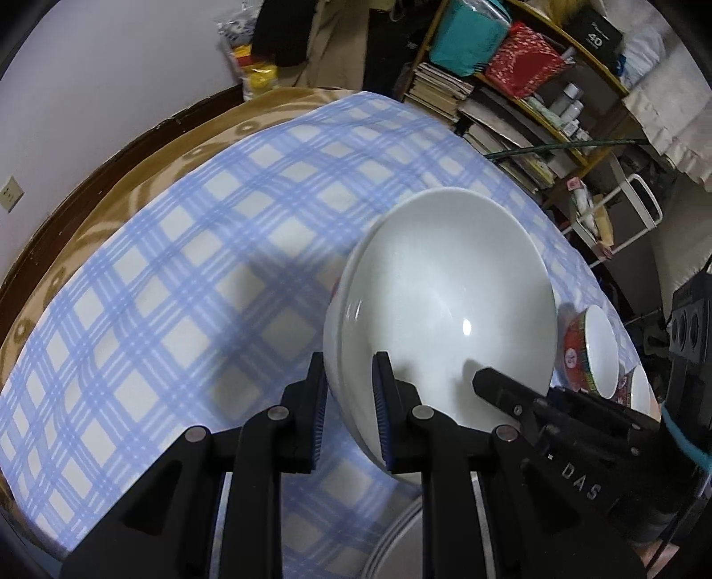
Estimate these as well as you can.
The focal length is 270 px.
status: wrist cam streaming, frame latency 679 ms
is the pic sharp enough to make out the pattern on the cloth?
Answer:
Yes, the cloth's pattern is clear enough to make out.
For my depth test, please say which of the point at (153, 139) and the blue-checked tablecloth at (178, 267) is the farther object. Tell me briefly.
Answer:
The point at (153, 139), by depth.
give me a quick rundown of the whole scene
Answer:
A black gripper is at a big white bowl-like dish above a table covered with a patterned cloth. Smaller cups or bowls sit off to the right, and another round white dish is partly visible at the bottom. Behind the table there are cluttered shelves with papers, bags and bottles.
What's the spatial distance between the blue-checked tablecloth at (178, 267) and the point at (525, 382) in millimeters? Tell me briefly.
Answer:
Best guess: 256 millimetres.
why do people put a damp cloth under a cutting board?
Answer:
It keeps the board from sliding around while they chop.
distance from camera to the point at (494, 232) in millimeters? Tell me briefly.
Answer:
Roughly 139 millimetres from the viewpoint.
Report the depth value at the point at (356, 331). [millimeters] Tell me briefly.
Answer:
Maybe 142 millimetres.
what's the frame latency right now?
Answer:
679 ms
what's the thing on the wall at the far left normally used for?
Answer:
It's a power outlet, used for plugging in electrical devices.
